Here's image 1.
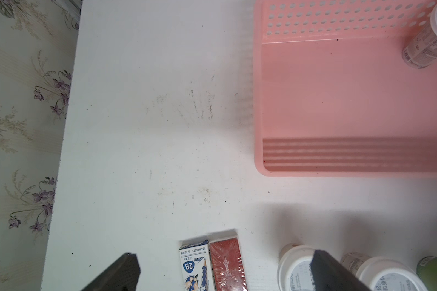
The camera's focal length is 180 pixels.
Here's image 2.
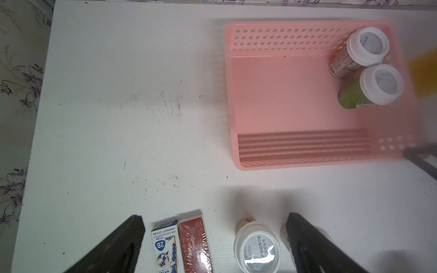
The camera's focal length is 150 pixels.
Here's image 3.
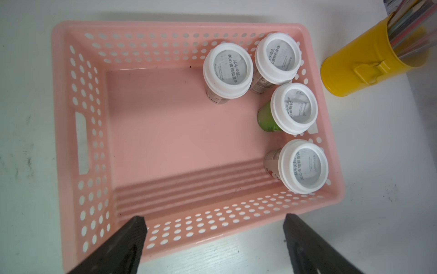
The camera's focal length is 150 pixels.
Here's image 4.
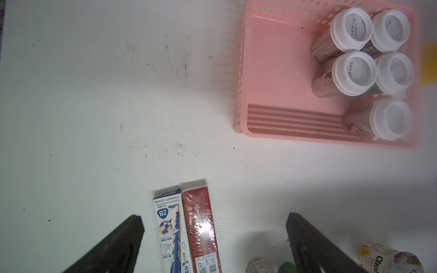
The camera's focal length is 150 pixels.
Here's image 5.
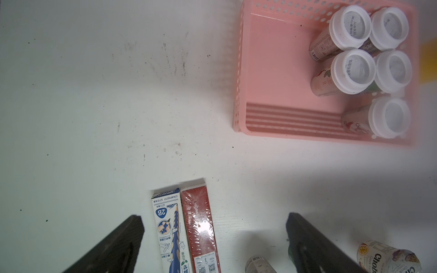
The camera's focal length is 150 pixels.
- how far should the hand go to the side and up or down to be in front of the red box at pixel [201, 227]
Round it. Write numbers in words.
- Left one inch, then down seven inches
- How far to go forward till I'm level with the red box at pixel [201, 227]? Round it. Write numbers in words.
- Four inches
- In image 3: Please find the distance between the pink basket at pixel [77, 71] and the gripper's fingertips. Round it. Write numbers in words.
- Nine inches
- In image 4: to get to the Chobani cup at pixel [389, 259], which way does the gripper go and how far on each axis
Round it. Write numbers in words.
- Right thirteen inches, then down nine inches, then forward four inches
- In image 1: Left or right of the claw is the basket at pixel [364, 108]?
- Right
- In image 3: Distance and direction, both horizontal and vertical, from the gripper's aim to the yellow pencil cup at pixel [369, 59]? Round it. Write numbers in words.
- Right ten inches, then up three inches
